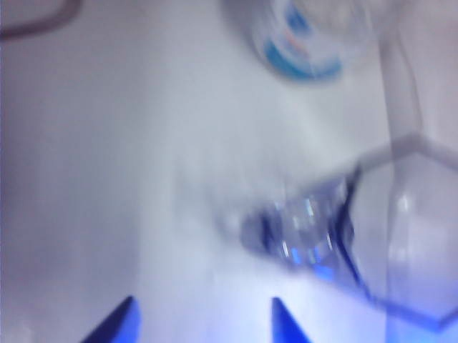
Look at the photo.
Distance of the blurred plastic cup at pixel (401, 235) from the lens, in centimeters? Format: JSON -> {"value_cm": 25.1}
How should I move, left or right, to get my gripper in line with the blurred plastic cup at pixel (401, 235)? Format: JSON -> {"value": "right"}
